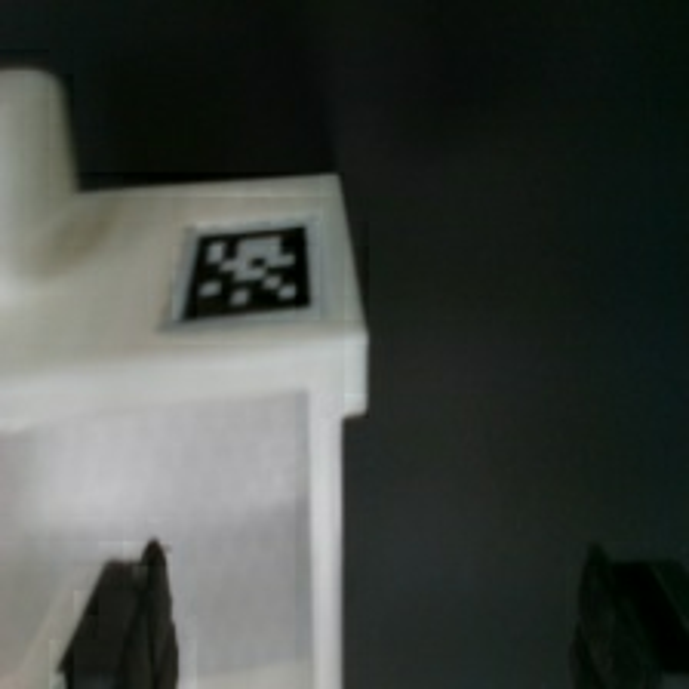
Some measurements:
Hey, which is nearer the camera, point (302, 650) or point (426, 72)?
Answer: point (426, 72)
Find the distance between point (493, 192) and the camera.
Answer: about 108 millimeters
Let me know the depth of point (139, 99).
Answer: about 97 millimeters
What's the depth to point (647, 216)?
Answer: about 113 millimeters
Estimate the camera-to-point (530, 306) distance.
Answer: about 117 millimeters
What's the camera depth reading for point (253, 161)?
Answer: about 102 millimeters
